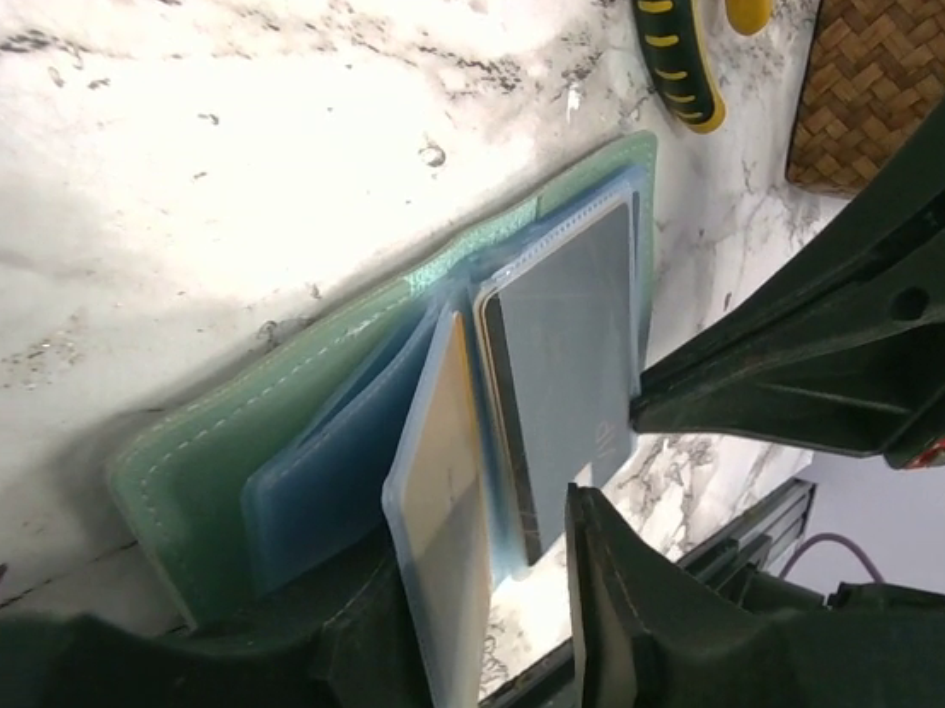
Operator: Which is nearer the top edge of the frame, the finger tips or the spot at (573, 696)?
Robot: The finger tips
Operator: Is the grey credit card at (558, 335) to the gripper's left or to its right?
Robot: Right
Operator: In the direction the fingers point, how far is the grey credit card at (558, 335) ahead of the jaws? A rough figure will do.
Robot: 3 cm
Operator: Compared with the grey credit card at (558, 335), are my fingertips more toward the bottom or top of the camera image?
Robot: Bottom
